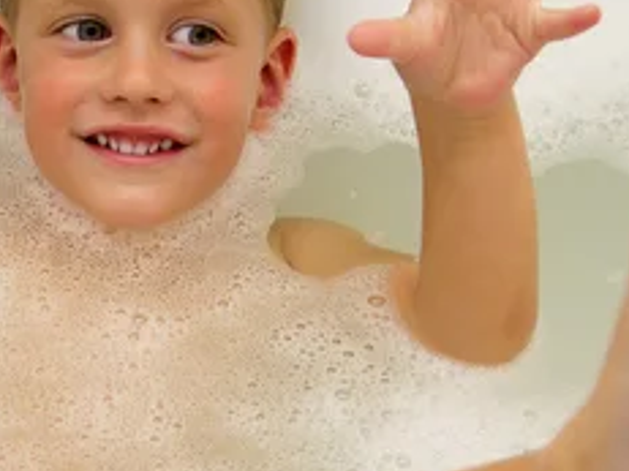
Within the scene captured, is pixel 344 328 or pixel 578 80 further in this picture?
pixel 578 80

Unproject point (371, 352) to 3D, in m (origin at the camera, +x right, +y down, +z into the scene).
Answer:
(0.04, 0.08, 1.12)

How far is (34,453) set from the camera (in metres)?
1.05

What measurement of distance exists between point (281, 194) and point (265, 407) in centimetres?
21

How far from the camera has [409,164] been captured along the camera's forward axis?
1.29m

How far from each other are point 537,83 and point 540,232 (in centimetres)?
15

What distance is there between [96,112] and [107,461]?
0.22m

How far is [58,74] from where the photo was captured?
1067 millimetres

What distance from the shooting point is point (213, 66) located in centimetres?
107

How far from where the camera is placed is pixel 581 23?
0.96 meters

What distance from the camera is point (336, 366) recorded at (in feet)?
3.67

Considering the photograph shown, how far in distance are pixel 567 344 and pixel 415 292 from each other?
14cm

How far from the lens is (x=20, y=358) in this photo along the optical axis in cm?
109

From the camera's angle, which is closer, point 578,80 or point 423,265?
point 423,265

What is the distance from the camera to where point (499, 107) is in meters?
1.04

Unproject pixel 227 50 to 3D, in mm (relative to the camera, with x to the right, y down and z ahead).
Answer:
(-56, -120, 1080)

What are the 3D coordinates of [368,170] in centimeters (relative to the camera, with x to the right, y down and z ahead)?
(4, -5, 129)

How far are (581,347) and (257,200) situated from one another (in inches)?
10.0

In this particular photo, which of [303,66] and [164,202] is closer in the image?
[164,202]

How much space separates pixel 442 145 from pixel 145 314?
0.24 meters

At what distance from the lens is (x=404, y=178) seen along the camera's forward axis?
129 cm
